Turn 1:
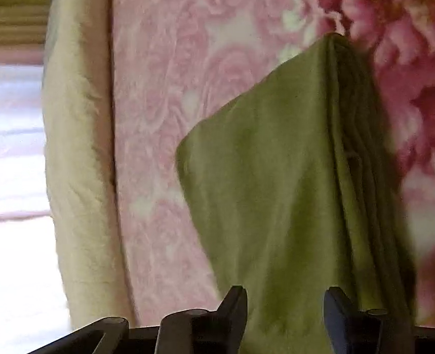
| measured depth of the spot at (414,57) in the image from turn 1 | 166 millimeters |
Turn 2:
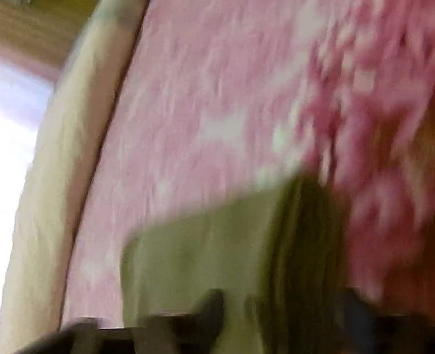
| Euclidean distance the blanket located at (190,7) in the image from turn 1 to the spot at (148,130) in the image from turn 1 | 180 millimeters |
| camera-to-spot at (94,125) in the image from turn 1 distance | 654 millimeters |
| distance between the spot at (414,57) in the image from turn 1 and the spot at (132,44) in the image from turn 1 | 501 millimeters |
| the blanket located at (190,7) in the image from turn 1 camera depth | 402 millimeters |
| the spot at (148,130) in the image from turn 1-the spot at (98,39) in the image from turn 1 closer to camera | The spot at (148,130) in the image from turn 1 |
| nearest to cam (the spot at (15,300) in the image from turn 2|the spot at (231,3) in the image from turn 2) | The spot at (231,3) in the image from turn 2 |
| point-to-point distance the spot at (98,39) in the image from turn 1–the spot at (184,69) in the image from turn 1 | 345 millimeters |
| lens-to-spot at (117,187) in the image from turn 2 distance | 546 millimeters |
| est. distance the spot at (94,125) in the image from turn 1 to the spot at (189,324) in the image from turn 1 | 617 millimeters |
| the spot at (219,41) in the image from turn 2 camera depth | 398 millimeters |
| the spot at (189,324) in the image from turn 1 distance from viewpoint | 91 millimeters |
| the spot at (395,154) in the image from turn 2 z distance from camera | 162 millimeters |
